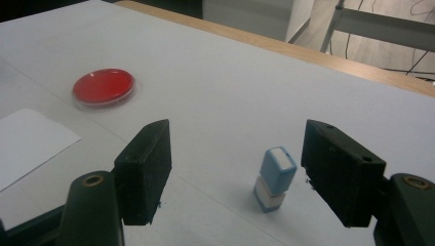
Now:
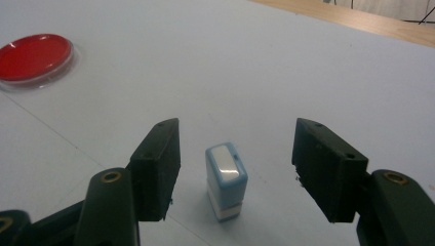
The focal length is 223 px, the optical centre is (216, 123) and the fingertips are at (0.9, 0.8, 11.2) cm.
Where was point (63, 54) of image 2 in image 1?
[127, 86]
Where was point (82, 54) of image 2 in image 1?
[140, 88]
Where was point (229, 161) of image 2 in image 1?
[283, 157]
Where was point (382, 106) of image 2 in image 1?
[381, 134]
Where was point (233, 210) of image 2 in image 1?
[278, 200]
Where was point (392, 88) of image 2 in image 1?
[388, 122]
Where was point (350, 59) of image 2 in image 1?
[352, 99]
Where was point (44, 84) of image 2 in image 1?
[112, 108]
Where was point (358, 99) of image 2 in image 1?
[362, 129]
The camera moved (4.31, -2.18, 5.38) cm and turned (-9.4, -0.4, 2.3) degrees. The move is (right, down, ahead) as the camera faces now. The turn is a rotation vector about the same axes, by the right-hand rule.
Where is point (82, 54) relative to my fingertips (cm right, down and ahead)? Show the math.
Same point in image 1: (140, 88)
Lens distortion: small
Corrected for the turn = (140, 88) rotated by (9.4, 0.4, -2.3) degrees = (137, 53)
Parallax in x = 137 - 82 = 55 px
Pixels from centre = 137 - 216 = -79 px
Depth = (focal length * move right - pixels from centre * move ahead) / parallax = (223 * 4.31 - (-79) * 5.38) / 55 = (961.13 - (-425.02)) / 55 = 1386.15 / 55 = 25.2 cm
Right of the camera = (x - centre x) * depth / focal length = (82 - 216) * 25.2 / 223 = -15.1 cm
Down from the camera = (y - centre y) * depth / focal length = (54 - 123) * 25.2 / 223 = -7.8 cm
From the fingertips = (right, down, depth) - fingertips = (-15.1, -7.8, 25.2) - (0.9, 0.8, 11.2) = (-16.0, -8.6, 14.0) cm
Is that point where the fingertips would close? no
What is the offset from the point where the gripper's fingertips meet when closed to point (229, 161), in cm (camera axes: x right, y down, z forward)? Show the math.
Same point in image 1: (283, 157)
Lens distortion: small
Corrected for the turn = (283, 157) rotated by (9.4, 0.4, -2.3) degrees = (285, 117)
Parallax in x = 285 - 229 = 56 px
Pixels from centre = 285 - 216 = 69 px
Depth = (focal length * move right - pixels from centre * move ahead) / parallax = (223 * 4.31 - 69 * 5.38) / 56 = (961.13 - 371.22) / 56 = 589.91 / 56 = 10.5 cm
Right of the camera = (x - centre x) * depth / focal length = (229 - 216) * 10.5 / 223 = 0.6 cm
Down from the camera = (y - centre y) * depth / focal length = (161 - 123) * 10.5 / 223 = 1.8 cm
From the fingertips = (right, down, depth) - fingertips = (0.6, 1.8, 10.5) - (0.9, 0.8, 11.2) = (-0.3, 1.0, -0.7) cm
Is that point where the fingertips would close? yes
